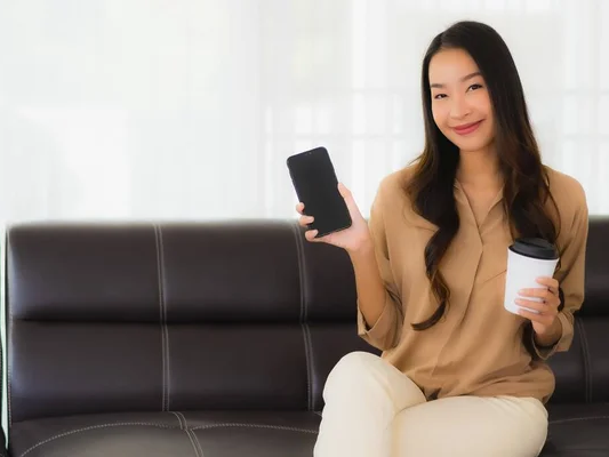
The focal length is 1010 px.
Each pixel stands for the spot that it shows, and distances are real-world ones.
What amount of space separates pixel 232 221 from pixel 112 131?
552 mm

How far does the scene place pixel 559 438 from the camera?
2133 mm

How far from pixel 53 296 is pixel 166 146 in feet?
2.29

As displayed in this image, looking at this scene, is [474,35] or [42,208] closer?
[474,35]

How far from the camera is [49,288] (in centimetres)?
239

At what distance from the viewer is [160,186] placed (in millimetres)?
2938

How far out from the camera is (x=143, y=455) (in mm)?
1960

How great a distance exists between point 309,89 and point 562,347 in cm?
129

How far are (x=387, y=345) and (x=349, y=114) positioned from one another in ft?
3.59

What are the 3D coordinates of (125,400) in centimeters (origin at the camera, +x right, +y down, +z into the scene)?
(-42, 40, 235)

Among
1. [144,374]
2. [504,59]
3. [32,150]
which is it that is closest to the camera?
[504,59]

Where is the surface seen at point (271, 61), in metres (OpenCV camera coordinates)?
(-0.10, -0.49, 2.96)

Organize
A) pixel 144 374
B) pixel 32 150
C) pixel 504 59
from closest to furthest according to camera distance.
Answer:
pixel 504 59
pixel 144 374
pixel 32 150

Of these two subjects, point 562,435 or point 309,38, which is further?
point 309,38

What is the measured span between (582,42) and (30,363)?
75.1 inches

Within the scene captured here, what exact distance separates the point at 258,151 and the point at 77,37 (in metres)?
0.61

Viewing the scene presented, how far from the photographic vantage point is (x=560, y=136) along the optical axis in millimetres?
3146

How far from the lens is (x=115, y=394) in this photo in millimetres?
2342

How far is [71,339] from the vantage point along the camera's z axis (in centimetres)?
237

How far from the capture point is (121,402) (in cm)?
234

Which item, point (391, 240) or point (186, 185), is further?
point (186, 185)

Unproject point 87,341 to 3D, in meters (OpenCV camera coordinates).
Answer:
(-0.51, 0.26, 2.38)

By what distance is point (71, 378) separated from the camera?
234cm
